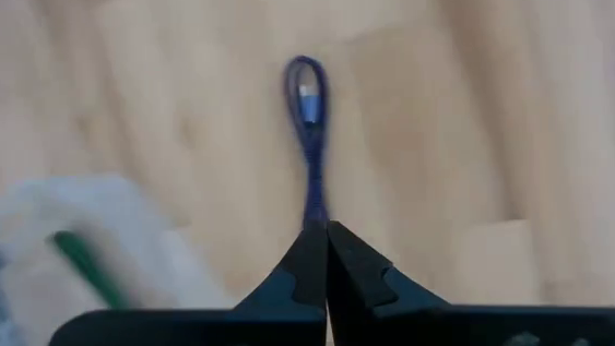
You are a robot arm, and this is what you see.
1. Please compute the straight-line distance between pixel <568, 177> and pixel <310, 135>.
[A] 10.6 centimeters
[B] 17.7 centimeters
B
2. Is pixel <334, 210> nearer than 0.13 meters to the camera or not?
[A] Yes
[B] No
B
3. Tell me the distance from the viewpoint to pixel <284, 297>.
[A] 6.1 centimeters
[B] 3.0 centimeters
A
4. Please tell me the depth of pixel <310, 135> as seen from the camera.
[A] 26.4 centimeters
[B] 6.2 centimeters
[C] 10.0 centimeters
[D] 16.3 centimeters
A
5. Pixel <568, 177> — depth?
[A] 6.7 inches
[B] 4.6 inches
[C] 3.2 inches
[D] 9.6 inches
D
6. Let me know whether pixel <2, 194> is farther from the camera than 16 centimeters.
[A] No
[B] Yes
B
